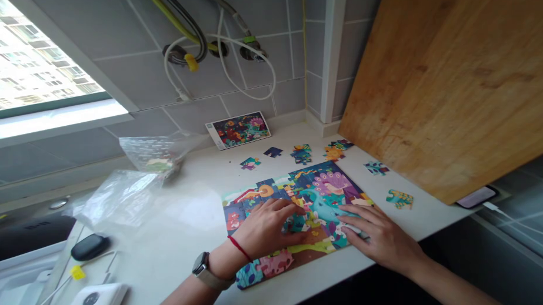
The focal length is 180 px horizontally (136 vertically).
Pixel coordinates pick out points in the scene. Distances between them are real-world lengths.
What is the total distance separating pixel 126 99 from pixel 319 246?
59.6 cm

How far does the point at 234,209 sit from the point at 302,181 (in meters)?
0.18

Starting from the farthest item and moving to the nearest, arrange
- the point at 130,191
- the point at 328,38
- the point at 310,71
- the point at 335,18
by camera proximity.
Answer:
the point at 310,71
the point at 130,191
the point at 328,38
the point at 335,18

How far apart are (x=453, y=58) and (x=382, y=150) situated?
280mm

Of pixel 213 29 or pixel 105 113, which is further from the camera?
pixel 105 113

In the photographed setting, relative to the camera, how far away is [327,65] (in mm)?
397

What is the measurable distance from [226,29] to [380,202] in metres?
0.61

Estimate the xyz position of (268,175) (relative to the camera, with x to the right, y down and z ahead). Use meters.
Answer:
(-0.004, 0.082, 0.504)

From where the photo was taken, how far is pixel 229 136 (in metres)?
0.60

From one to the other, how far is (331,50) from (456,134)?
1.061 ft

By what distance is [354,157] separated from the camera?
50.3 cm

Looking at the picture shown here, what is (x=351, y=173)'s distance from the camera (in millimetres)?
463

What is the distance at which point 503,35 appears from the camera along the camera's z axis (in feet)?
0.61

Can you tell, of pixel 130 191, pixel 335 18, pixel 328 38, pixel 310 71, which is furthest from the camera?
pixel 310 71

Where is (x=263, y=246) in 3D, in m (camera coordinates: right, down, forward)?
(-0.010, 0.193, 0.303)

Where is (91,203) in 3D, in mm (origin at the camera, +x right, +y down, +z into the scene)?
(-381, 142, 436)

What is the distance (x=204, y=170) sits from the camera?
561 mm

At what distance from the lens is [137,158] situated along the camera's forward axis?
0.46 meters

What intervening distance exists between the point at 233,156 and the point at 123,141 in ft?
0.87

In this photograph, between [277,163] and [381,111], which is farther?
[277,163]

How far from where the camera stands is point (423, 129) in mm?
331

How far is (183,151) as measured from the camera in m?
0.58

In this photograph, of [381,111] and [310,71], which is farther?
[310,71]
